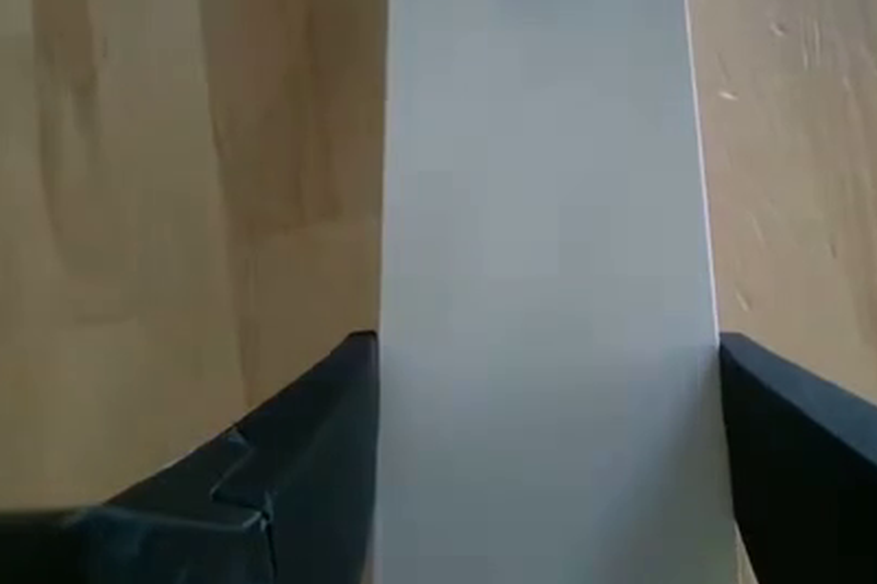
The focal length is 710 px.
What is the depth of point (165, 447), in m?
0.149
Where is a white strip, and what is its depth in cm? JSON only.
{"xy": [558, 541], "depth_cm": 9.3}
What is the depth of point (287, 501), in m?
0.062
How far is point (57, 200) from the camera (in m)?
0.162
